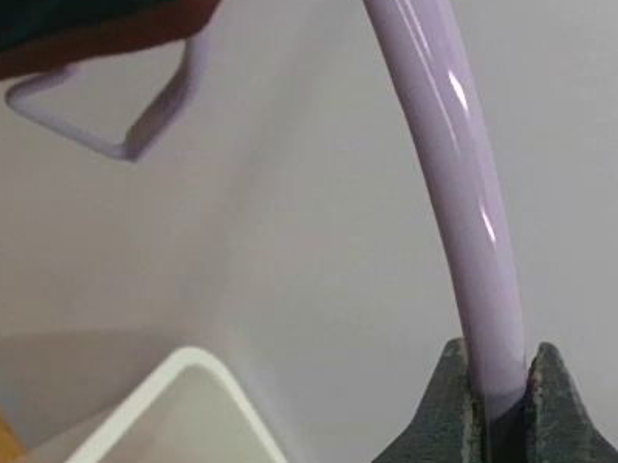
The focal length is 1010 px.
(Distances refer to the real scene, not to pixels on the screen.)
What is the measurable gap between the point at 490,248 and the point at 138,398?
0.52 m

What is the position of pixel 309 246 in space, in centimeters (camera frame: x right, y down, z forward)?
(0.3, 1.0, 64.4)

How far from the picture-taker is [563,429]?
106mm

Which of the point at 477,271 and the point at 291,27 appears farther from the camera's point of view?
the point at 291,27

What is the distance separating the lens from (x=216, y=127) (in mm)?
633

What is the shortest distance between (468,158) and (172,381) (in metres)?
0.58

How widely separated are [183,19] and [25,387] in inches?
20.40

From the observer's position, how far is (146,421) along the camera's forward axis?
0.70 m

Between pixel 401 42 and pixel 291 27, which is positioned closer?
pixel 401 42

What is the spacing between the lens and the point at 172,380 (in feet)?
2.11

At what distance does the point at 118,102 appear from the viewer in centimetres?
64.5

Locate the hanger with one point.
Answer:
[403,28]

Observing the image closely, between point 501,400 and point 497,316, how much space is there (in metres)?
0.01

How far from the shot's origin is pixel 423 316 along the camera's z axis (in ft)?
2.09

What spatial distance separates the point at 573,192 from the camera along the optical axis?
22.77 inches

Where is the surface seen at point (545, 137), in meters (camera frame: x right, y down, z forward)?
(0.138, -0.055, 0.572)

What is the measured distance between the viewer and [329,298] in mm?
652

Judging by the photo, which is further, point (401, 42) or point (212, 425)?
point (212, 425)
